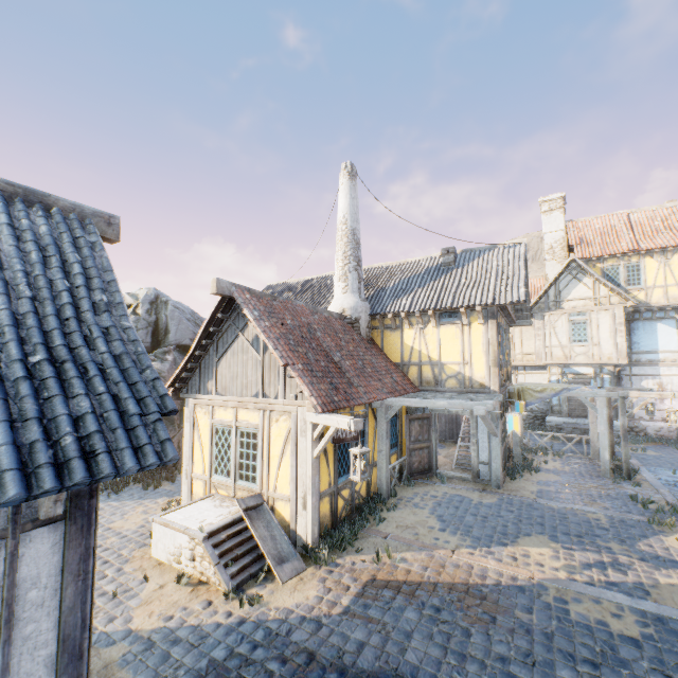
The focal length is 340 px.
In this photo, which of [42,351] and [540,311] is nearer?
[42,351]

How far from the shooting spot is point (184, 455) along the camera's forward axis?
912 cm

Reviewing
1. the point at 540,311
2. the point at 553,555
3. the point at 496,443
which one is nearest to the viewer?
the point at 553,555

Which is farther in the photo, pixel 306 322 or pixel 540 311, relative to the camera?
pixel 540 311

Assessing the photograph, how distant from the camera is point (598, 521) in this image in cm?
843

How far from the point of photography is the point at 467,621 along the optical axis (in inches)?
202

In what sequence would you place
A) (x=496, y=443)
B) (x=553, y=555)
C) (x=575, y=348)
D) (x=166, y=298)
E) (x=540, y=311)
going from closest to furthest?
(x=553, y=555)
(x=496, y=443)
(x=166, y=298)
(x=575, y=348)
(x=540, y=311)

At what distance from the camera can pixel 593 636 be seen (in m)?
4.85

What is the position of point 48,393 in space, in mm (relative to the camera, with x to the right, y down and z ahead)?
(-2448, 459, 2854)

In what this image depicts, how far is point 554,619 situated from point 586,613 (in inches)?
22.7

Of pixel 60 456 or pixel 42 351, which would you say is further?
pixel 42 351

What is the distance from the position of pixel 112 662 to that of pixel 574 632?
6388 mm

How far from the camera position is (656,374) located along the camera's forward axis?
58.4ft

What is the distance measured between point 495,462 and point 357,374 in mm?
5550

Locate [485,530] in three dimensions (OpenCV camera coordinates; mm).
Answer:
(3466, 4517, 8008)

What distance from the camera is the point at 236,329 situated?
8438 millimetres

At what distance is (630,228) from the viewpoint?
18938mm

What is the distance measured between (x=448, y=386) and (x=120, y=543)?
10178mm

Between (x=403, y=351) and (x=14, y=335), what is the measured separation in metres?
11.3

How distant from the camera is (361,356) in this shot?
11344 mm

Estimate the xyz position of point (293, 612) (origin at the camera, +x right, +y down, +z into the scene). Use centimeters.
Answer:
(-71, 430, 532)

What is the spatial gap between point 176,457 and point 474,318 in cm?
1067

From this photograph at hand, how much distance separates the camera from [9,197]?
161 inches
